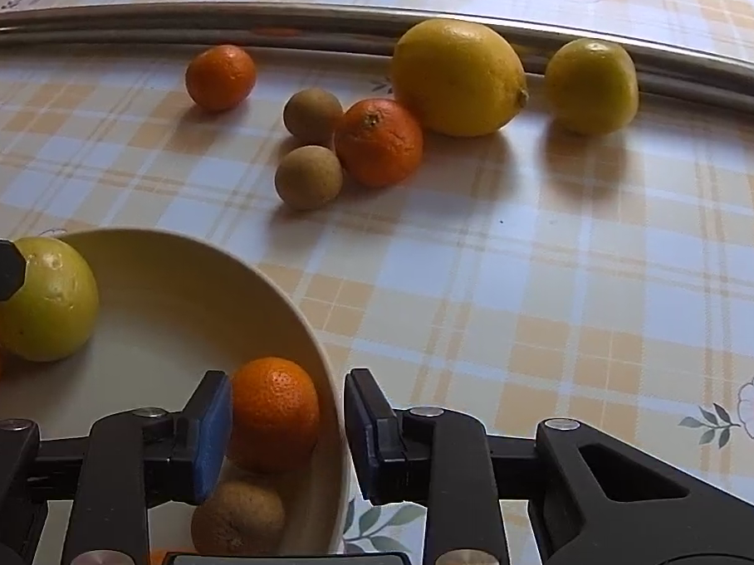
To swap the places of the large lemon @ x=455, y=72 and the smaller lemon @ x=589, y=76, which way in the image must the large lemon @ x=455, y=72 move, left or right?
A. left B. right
B
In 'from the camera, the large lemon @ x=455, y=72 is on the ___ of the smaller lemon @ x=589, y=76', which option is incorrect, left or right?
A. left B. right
B
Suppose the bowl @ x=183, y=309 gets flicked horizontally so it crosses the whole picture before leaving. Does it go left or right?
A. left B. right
B
